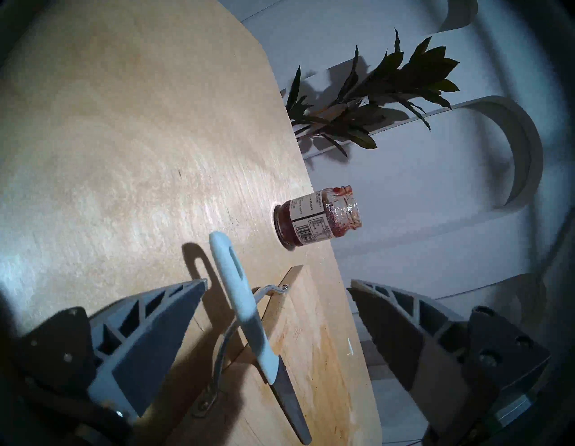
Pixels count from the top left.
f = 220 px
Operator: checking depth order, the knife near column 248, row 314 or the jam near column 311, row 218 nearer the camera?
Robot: The knife.
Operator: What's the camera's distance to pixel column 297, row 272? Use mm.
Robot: 244 millimetres.
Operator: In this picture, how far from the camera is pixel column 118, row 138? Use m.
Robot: 0.104 metres.
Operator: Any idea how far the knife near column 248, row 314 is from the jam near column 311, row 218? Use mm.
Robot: 136 millimetres.
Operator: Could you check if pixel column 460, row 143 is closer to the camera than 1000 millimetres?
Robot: No.
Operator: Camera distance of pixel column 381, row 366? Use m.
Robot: 1.936 metres.
